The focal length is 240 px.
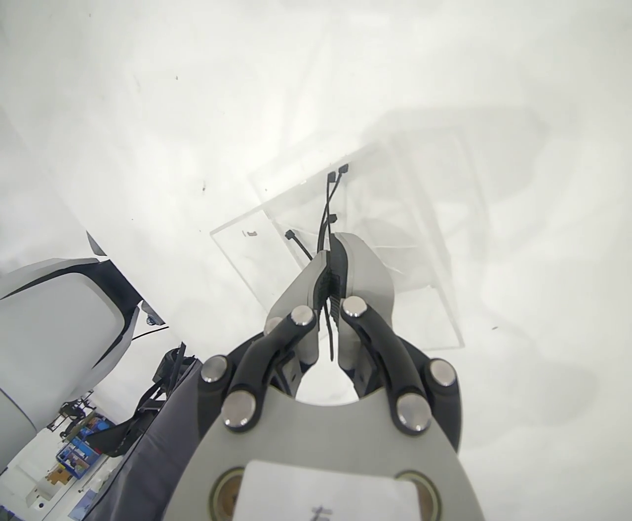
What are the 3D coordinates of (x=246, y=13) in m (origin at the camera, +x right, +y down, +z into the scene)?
(-0.036, -0.105, 0.098)

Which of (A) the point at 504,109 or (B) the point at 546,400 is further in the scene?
(B) the point at 546,400

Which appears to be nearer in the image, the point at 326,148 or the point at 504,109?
the point at 504,109

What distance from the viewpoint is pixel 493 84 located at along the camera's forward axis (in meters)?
0.09

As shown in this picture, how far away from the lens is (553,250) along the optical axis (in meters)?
0.10

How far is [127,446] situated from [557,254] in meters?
2.03

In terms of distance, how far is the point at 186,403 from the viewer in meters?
0.63

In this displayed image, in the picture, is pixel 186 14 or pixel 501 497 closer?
pixel 186 14

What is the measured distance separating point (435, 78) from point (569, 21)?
4.5 centimetres

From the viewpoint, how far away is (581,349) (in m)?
0.12

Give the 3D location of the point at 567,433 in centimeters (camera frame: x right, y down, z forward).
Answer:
(17.3, 13.3, 15.3)

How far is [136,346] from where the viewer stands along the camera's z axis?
7.298 ft

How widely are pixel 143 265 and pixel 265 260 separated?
0.510 feet

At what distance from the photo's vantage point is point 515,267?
11.3 cm

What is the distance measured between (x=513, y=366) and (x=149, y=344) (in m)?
2.75

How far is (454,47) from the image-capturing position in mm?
83

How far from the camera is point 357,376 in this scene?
0.288 feet
